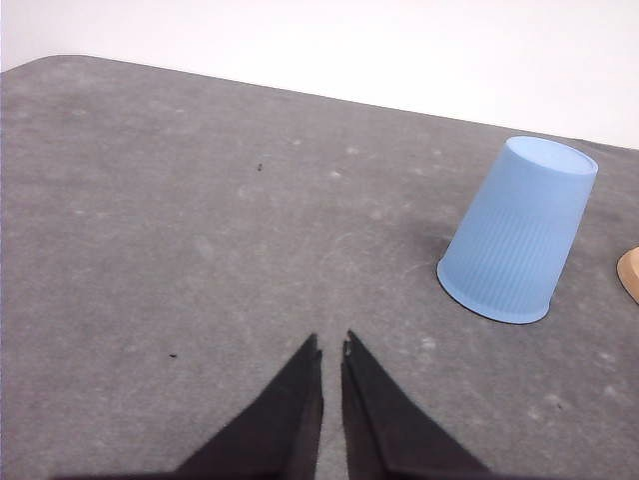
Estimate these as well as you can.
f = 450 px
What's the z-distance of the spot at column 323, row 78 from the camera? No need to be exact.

around 68 cm

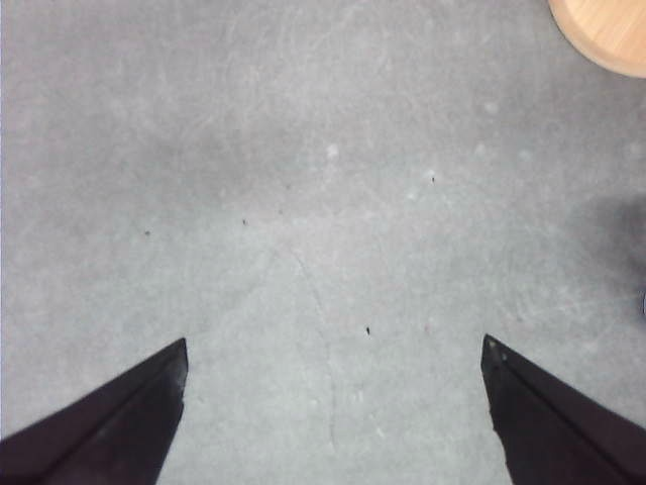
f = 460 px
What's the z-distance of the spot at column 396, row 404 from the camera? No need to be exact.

around 34 cm

